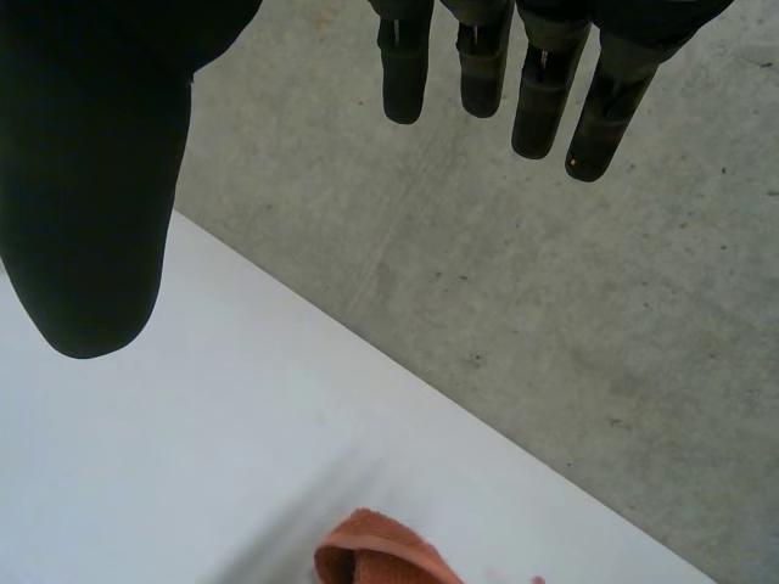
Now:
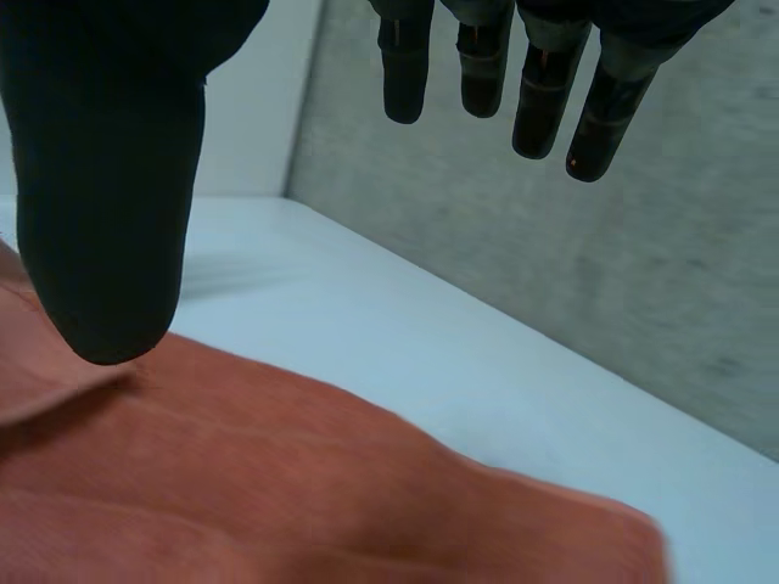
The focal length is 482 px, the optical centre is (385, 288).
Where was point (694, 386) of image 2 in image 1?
[454, 375]
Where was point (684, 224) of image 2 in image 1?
[457, 245]
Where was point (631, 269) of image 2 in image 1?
[417, 277]
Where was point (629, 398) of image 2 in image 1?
[404, 383]
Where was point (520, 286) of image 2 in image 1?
[330, 283]
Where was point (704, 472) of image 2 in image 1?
[446, 440]
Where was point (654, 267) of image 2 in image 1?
[434, 277]
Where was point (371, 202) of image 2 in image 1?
[203, 189]
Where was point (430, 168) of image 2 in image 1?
[261, 166]
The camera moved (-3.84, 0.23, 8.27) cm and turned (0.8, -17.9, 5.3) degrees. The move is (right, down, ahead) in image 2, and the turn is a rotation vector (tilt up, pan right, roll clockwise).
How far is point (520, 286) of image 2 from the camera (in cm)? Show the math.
In image 1: (330, 283)
Lens distortion: small
With the camera's turn undone = (330, 283) rotated by (-0.8, 17.9, -5.3) degrees = (482, 288)
Disparity in x = 482 - 520 = -38 px
Pixels from centre = 482 - 385 = 97 px
Depth = (focal length * move right - pixels from centre * move ahead) / disparity = (482 * (-3.84) - 97 * 8.27) / (-38) = (-1850.88 - 802.19) / (-38) = -2653.07 / (-38) = 69.8 cm
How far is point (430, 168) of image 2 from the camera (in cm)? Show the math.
In image 1: (261, 166)
Lens distortion: small
With the camera's turn undone = (261, 166) rotated by (-0.8, 17.9, -5.3) degrees = (404, 182)
Disparity in x = 404 - 430 = -26 px
Pixels from centre = 404 - 385 = 19 px
Depth = (focal length * move right - pixels from centre * move ahead) / disparity = (482 * (-3.84) - 19 * 8.27) / (-26) = (-1850.88 - 157.13) / (-26) = -2008.01 / (-26) = 77.2 cm
